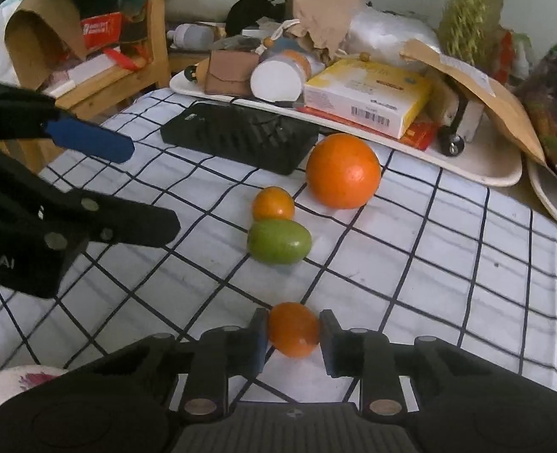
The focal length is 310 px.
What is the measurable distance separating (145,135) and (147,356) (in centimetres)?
29.0

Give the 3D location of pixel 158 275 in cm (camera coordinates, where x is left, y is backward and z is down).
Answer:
(7.8, -19.2, 3.1)

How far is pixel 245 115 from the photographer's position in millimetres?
298

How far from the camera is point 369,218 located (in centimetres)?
21.8

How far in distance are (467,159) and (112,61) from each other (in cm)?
74.5

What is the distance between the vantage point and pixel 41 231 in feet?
0.236

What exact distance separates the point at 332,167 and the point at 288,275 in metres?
0.073

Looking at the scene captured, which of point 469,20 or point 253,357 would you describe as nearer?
point 253,357

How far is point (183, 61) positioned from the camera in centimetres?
75.3

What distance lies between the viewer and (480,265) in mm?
185

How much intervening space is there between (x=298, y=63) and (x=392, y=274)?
0.234 metres

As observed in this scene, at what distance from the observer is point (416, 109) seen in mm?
276

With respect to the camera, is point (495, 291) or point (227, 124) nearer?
point (495, 291)

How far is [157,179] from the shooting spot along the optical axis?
0.257m

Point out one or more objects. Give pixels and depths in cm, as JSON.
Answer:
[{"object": "little orange", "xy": [293, 328], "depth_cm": 13.5}, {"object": "flat case", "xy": [242, 134], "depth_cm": 28.2}, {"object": "small orange", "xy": [272, 203], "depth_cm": 20.0}, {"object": "tray", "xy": [496, 166], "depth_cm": 24.6}, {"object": "large orange", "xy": [343, 172], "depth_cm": 19.4}, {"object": "cloth", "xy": [444, 251], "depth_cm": 19.5}]

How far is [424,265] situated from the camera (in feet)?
0.618

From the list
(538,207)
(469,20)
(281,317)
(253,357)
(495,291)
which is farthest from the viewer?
(469,20)

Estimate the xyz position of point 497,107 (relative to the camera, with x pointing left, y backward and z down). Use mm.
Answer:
(-180, -203, -102)
